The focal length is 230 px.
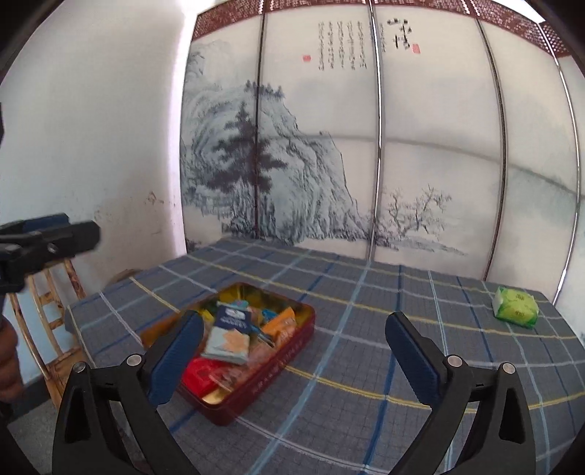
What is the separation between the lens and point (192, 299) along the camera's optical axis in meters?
0.453

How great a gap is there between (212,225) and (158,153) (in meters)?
0.526

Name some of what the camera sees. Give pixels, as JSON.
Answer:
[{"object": "green packet", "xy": [516, 306]}]

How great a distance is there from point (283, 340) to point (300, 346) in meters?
0.031

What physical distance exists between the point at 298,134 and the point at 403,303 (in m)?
0.706

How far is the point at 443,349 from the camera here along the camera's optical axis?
0.308m

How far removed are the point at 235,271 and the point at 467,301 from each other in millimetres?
641

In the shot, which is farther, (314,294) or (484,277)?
(484,277)

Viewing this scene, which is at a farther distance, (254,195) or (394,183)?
(254,195)

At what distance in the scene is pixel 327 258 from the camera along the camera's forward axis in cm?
72.3

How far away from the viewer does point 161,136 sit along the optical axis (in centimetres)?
96.1

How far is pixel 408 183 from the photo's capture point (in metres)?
0.712

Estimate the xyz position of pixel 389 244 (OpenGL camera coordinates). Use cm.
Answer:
(36.4, 1.3, -80.3)

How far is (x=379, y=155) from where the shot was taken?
0.728 meters

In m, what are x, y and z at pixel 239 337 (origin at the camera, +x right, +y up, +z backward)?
(-0.075, -0.125, -0.289)

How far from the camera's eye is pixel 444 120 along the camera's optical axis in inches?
22.63

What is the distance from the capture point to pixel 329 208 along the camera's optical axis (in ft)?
2.813

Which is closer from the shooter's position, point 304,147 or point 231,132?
point 304,147
